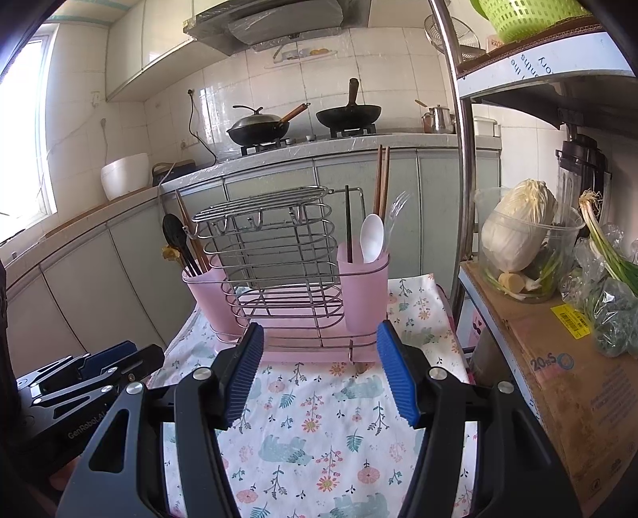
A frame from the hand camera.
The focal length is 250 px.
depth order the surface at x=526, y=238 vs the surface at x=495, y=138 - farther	the surface at x=495, y=138
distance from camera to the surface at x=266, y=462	8.3 in
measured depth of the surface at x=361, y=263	9.9 in
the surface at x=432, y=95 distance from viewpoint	44.1 in
